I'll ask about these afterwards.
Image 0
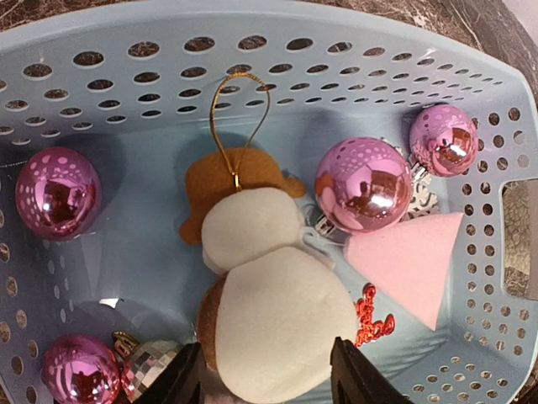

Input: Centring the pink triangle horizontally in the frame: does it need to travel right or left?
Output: left
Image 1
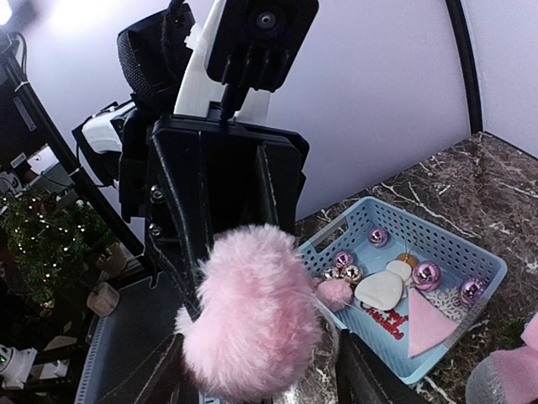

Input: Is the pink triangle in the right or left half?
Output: right
